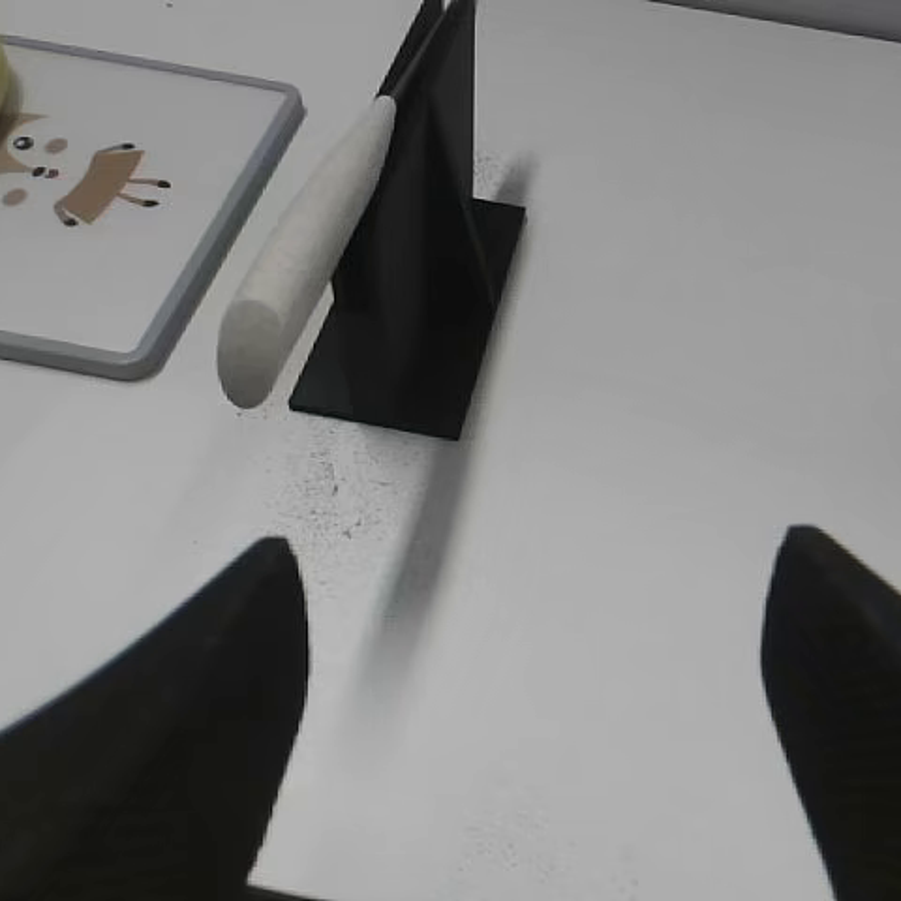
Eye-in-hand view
If this photo were rotated 180 degrees, would the handle end up right of centre?
A: no
B: yes
B

Was the camera aimed too far right to have the handle centred?
A: no
B: yes
B

